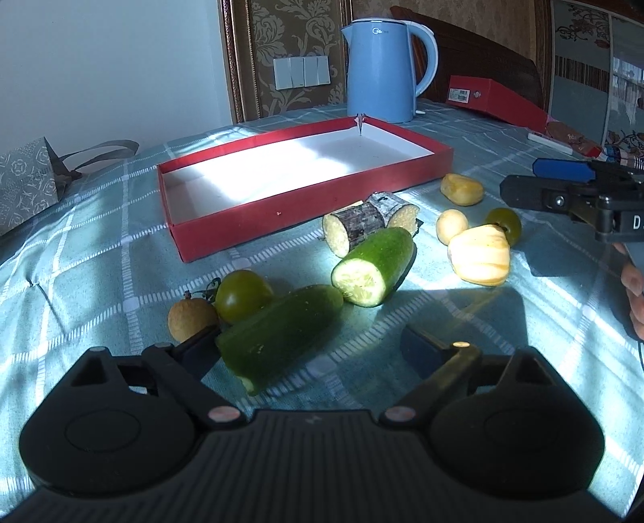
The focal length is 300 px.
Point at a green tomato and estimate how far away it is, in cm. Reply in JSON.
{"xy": [241, 293], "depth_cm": 15.4}
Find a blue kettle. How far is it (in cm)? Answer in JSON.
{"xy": [382, 72], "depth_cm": 51.5}
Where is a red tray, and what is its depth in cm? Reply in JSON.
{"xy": [281, 217], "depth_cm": 24.0}
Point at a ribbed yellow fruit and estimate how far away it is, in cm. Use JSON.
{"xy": [478, 259], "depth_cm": 18.1}
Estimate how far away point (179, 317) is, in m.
0.147
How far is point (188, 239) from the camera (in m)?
0.209
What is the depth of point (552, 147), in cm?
49.5
